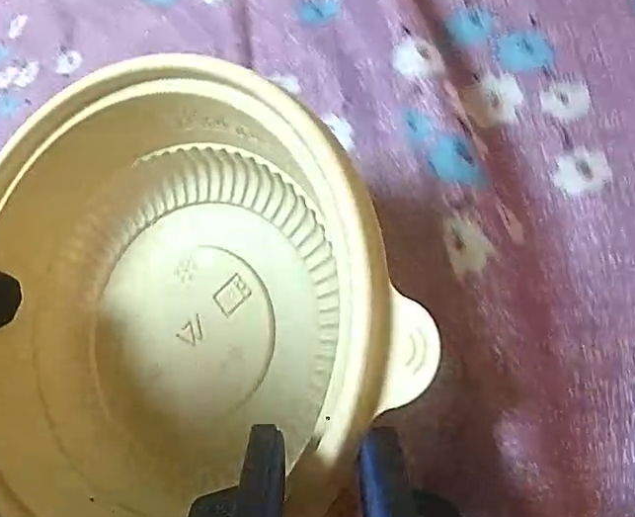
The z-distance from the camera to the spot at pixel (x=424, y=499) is 9.5 cm.
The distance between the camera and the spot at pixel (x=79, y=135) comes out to 18.0 cm.
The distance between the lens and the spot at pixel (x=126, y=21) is 31.7 cm.
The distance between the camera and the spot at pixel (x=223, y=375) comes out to 17.9 cm.
